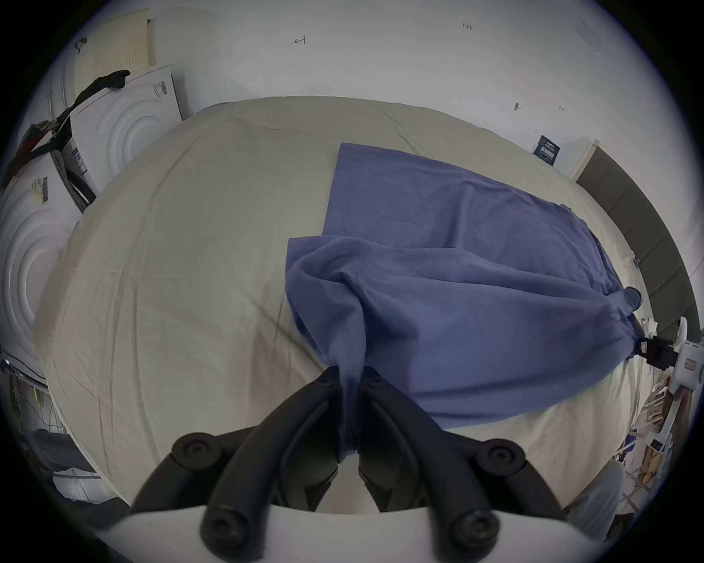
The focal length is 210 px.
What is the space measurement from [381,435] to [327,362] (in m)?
0.06

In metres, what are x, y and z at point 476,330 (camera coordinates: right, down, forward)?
(0.097, 0.037, 0.142)

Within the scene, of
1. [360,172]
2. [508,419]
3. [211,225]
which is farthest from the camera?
[360,172]

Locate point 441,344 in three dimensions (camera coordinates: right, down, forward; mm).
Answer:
(63, 44, 134)

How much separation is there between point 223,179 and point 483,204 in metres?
0.35

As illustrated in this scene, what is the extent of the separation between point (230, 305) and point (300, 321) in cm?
5.8

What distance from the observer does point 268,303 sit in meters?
0.14

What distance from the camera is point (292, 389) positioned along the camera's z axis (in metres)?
0.12

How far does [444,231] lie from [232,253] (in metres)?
0.20

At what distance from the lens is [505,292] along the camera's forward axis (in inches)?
6.13

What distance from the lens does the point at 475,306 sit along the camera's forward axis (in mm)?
148

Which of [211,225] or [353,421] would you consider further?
[211,225]

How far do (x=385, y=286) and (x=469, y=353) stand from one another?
0.270 ft

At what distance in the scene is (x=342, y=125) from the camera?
0.34 metres

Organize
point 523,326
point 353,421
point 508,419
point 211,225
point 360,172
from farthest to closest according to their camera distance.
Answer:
point 360,172, point 211,225, point 523,326, point 508,419, point 353,421

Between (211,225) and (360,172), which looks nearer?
(211,225)

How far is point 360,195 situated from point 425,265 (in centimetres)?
10.6

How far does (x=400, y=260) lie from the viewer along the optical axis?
6.44 inches

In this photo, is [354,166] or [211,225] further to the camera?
[354,166]

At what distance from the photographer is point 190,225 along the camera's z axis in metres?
0.18

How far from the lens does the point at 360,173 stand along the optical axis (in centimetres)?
23.3

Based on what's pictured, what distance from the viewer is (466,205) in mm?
215

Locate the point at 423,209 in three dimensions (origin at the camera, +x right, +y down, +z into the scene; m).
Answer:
(0.077, -0.080, 0.208)
